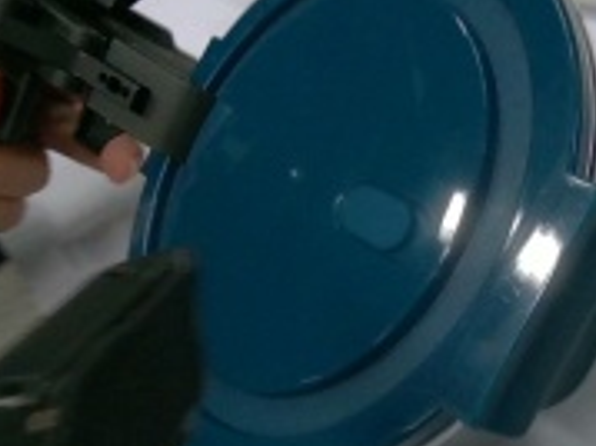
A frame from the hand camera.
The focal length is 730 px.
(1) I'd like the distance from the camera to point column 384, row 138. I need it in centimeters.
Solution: 17 cm
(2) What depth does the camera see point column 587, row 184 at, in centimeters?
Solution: 12 cm
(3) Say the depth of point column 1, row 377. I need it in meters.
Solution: 0.07 m
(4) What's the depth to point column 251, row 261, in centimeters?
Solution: 19 cm
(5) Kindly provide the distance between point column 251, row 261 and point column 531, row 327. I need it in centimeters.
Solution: 9 cm
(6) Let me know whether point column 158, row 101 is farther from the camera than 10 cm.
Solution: yes
